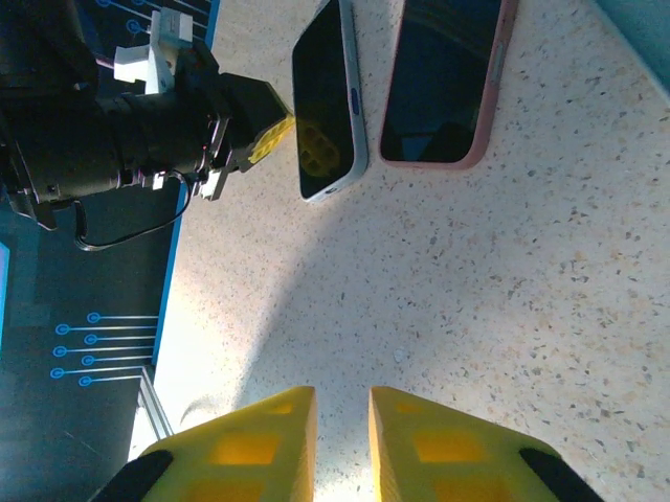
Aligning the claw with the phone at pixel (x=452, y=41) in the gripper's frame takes 61 mm right and 79 mm up.
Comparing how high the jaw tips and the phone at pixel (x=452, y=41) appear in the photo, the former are lower.
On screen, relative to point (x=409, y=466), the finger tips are higher.
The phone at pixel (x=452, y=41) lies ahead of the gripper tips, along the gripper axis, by 180 mm.
